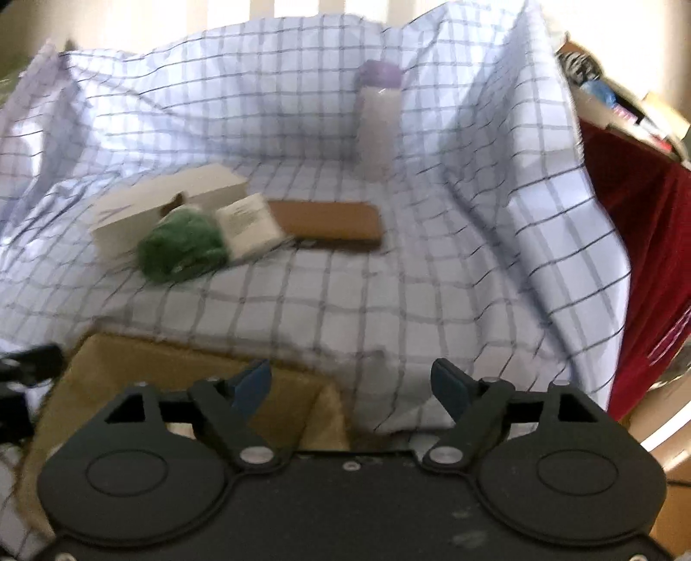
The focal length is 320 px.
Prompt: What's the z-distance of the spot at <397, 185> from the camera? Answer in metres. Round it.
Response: 0.46

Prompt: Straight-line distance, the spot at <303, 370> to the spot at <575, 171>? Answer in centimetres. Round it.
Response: 29

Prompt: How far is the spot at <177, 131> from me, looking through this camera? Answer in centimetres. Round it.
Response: 45

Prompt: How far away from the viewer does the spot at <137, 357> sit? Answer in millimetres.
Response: 214

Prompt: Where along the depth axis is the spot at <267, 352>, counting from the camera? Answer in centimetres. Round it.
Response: 24

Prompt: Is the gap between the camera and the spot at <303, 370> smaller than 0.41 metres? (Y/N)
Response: Y.

